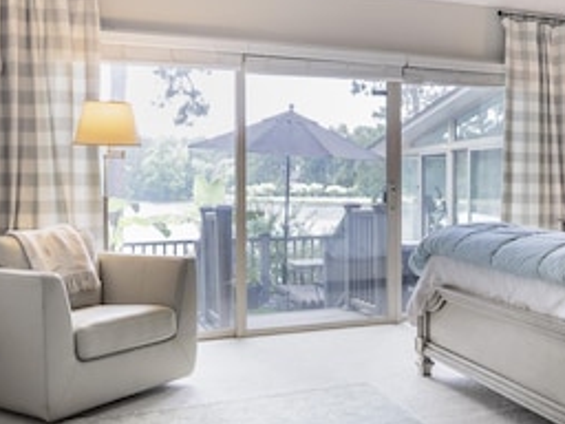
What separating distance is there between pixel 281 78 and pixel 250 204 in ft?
3.01

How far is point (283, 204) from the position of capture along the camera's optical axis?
16.7 ft

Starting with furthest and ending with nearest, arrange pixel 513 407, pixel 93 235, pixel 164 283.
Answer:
pixel 93 235, pixel 164 283, pixel 513 407

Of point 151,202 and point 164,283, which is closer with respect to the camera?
point 164,283

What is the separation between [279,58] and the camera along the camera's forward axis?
4933mm

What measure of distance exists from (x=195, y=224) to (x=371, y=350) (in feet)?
4.86

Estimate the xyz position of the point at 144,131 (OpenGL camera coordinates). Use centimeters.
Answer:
(-87, 54, -484)

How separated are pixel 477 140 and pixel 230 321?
2.38 m

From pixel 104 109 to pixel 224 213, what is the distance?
3.85ft

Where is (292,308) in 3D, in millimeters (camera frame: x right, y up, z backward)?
(96, -695, -5154)

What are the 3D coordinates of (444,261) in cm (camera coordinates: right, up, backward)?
(85, -26, -353)

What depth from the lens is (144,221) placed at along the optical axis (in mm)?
4879

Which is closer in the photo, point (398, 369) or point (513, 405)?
point (513, 405)

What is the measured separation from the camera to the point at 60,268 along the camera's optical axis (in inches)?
150

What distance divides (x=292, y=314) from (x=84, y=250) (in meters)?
1.68

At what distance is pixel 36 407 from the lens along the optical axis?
3.33 metres

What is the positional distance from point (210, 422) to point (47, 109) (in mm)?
2328

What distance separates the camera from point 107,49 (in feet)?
15.5

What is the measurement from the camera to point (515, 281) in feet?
9.35

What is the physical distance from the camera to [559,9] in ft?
17.8

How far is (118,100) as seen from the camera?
15.1 ft

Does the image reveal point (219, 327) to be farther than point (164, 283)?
Yes

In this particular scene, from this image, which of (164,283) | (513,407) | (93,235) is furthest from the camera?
(93,235)
